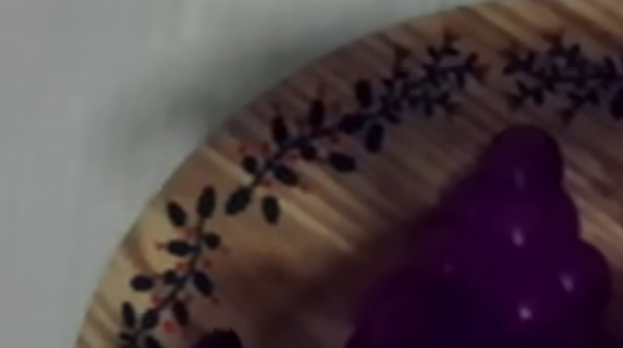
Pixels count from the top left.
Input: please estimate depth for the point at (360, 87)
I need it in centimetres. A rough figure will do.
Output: 18 cm
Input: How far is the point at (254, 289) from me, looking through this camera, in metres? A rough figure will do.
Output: 0.19 m
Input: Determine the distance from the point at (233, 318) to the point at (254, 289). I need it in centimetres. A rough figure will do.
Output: 1 cm
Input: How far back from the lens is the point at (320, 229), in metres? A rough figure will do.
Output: 0.19 m
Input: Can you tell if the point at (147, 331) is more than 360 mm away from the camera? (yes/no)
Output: no
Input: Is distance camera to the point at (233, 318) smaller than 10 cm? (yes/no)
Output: no
